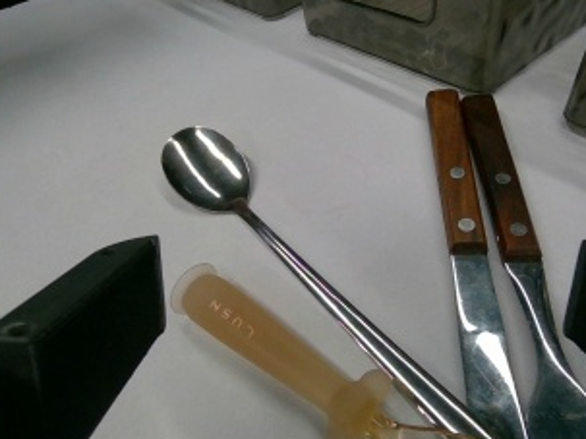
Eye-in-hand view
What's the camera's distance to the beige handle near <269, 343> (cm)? The depth is 13.1 centimeters.
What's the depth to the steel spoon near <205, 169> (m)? It's roughly 0.195 meters from the lens.
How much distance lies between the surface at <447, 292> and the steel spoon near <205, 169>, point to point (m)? I get 0.118 meters.
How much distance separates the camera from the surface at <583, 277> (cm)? 8.0 centimeters.
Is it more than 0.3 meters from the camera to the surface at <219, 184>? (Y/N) N
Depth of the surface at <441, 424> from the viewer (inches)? Roughly 4.6 inches.
